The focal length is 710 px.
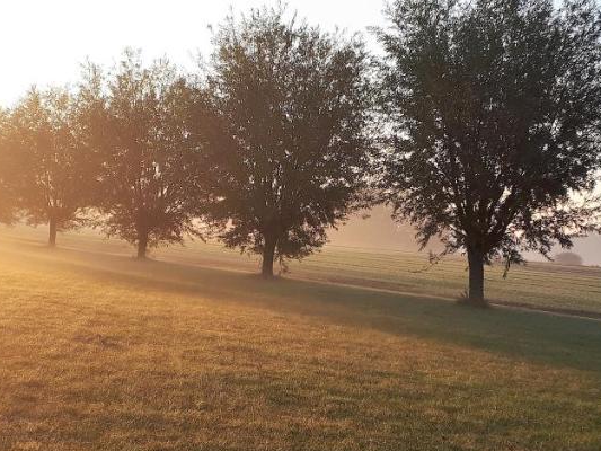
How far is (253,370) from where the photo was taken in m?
12.0

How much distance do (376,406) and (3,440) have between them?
5.06m

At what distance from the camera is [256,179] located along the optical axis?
110 feet

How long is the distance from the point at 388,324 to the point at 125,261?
25.9m

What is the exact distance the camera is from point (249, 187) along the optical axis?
109 ft

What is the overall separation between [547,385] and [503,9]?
18.9 m

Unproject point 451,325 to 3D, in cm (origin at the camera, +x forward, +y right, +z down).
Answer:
(2091, 441, 294)

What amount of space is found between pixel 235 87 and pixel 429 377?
24015 mm

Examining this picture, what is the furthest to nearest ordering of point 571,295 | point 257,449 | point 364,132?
point 571,295, point 364,132, point 257,449

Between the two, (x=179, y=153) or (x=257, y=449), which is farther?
(x=179, y=153)

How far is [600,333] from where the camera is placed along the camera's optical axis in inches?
853

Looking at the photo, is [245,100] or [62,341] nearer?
[62,341]

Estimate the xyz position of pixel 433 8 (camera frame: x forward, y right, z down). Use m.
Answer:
(28.45, 5.19, -8.51)

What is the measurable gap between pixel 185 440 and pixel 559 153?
22.4 metres

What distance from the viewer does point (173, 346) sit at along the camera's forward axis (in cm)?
1384

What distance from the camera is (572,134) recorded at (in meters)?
26.8

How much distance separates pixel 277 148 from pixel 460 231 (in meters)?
9.52

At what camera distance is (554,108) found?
2665cm

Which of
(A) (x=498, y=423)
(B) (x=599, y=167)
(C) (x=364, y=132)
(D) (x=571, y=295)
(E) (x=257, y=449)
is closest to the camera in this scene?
(E) (x=257, y=449)

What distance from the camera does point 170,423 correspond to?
27.8 ft

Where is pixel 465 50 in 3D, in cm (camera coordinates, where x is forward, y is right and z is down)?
(2691, 609, -650)

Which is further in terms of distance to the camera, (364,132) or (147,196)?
(147,196)

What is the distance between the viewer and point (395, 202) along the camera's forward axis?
29328mm
